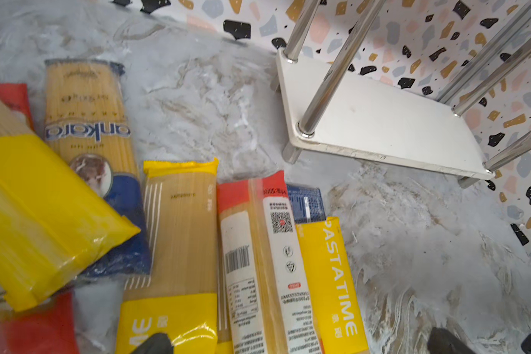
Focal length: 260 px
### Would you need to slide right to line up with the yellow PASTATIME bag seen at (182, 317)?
No

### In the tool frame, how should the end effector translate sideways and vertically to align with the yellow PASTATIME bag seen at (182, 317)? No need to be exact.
Left 4in; down 4in

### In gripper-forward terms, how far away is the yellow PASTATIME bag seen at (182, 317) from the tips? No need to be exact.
4in

